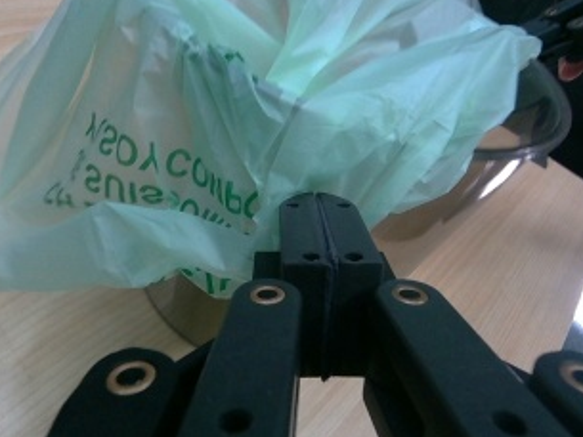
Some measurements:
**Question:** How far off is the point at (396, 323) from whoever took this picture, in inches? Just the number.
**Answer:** 2.6

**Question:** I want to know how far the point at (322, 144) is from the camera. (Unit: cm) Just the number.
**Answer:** 11.4

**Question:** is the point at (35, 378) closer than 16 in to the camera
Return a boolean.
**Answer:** true

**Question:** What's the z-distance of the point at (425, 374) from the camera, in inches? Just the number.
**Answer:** 2.2

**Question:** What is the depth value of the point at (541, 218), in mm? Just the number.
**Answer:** 395

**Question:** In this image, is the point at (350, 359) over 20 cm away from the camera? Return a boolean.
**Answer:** false

